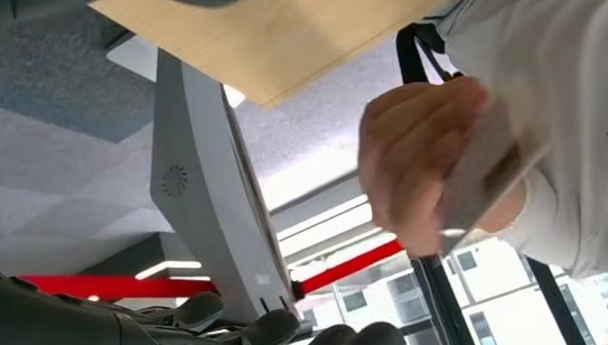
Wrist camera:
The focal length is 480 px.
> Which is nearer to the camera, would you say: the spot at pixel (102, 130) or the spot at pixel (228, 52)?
The spot at pixel (228, 52)
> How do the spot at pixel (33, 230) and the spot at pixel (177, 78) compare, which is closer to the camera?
The spot at pixel (177, 78)
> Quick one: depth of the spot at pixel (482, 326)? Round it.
3.6 m
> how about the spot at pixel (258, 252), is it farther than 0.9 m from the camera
Yes
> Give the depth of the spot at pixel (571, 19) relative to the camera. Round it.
0.7 m
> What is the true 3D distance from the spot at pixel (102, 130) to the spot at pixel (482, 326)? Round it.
3.0 m
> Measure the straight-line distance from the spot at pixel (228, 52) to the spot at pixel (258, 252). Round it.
0.9 m
